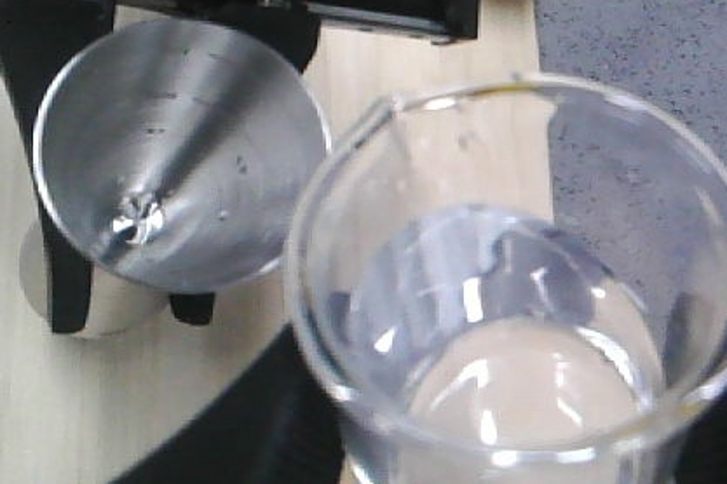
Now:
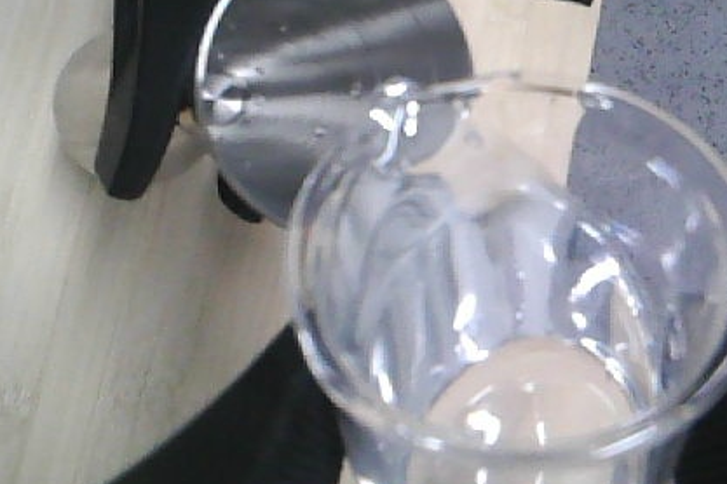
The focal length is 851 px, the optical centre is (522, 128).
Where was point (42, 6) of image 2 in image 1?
[0, 202]
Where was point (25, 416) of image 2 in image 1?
out of view
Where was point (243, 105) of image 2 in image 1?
moved
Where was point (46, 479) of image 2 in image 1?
out of view
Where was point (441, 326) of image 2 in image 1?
moved
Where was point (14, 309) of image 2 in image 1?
out of view
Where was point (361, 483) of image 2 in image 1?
on the gripper
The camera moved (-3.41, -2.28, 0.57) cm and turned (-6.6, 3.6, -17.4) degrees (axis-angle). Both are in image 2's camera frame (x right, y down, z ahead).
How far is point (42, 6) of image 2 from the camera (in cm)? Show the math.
Same point in image 1: (0, 202)
Lens distortion: small
Without the rotation = (0, 202) rotated by (6.6, -3.6, 17.4) degrees = (-63, -69)
Disparity in x = -63 − 42 = -105 px
Pixels from centre = -63 − 522 = -585 px
Depth = (focal length × move right − pixels from centre × move ahead) / disparity = (851 × (-3.41) − (-585) × 0.57) / (-105) = (-2901.91 − (-333.45)) / (-105) = -2568.46 / (-105) = 24.5 cm
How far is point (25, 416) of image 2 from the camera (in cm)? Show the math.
Same point in image 1: out of view, so can't triangulate
Estimated depth ≈ 23.9 cm
